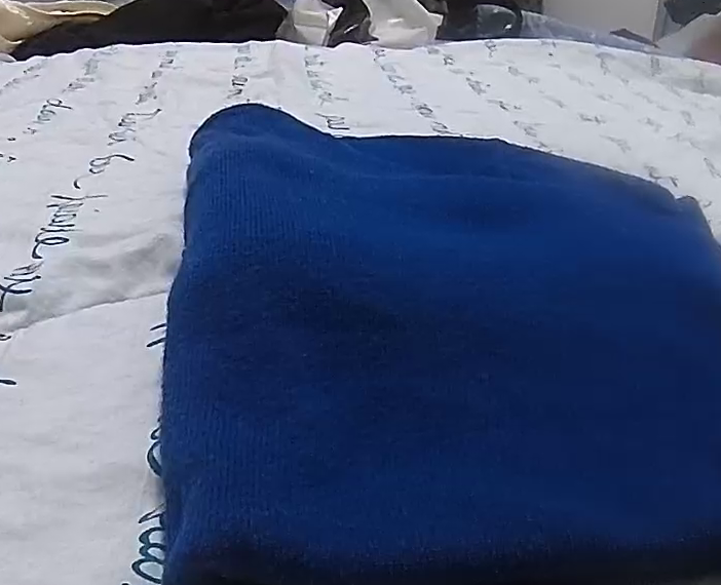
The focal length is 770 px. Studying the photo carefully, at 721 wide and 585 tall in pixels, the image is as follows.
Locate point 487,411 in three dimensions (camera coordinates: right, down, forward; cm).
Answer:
(3.0, 2.7, 18.1)

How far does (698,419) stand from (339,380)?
0.309 ft

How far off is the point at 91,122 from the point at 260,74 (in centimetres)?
17.7

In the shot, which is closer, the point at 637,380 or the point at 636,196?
the point at 637,380

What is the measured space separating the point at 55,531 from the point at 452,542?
3.58 inches

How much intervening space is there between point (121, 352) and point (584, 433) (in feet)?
0.463

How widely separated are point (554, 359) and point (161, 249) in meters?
0.157

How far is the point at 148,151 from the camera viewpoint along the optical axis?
417 millimetres

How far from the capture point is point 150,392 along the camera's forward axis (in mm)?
214

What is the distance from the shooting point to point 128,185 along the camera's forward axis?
14.43 inches

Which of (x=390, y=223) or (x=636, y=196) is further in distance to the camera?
(x=636, y=196)

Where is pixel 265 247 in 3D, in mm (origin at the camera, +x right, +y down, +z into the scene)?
(-27, -13, 222)

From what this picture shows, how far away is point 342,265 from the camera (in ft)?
0.719

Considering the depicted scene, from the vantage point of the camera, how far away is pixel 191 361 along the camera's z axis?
19.0cm

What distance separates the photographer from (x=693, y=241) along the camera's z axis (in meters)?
0.269

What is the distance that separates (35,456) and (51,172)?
23.7 centimetres

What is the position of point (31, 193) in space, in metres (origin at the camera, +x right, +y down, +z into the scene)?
(-0.159, -0.054, 0.354)

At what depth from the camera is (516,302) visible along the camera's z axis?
0.715ft

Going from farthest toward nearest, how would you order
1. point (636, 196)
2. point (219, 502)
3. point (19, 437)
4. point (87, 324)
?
point (636, 196) > point (87, 324) > point (19, 437) > point (219, 502)

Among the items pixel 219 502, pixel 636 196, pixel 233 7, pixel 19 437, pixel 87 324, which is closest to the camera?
pixel 219 502

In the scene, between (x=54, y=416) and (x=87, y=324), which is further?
(x=87, y=324)

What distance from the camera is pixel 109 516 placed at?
169mm

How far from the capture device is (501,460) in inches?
6.60
